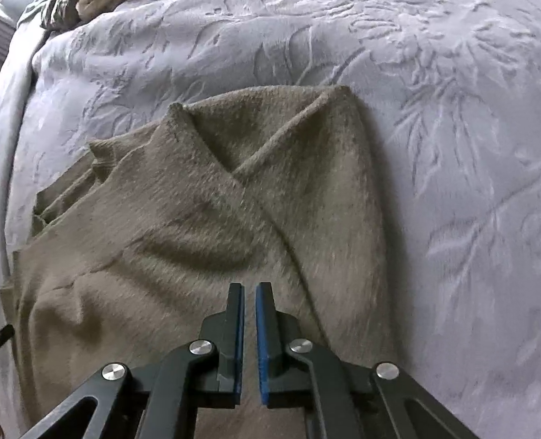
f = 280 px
Checking: how far is the embossed blanket located at column 484, row 138 from my camera right now? Use a full sentence.
The camera sees the embossed blanket located at column 484, row 138 at a depth of 10.6 cm.

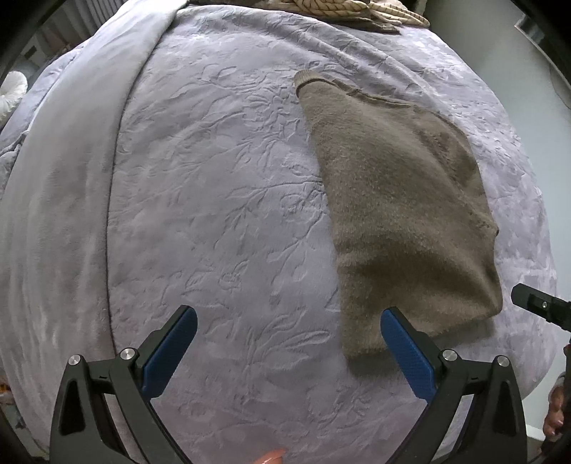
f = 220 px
Checking: how far is the spot at column 475, row 251 from my camera right now? Use a full sentence.
The camera sees the spot at column 475, row 251 at a depth of 17.5 cm.

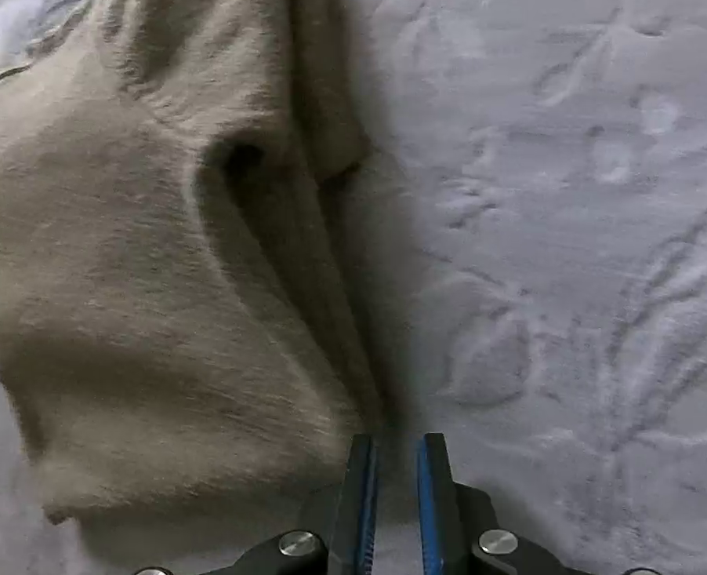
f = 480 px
Checking: how far is the spot at column 316, row 260 from my camera right now? Use a full sentence.
The camera sees the spot at column 316, row 260 at a depth of 14.5 cm.

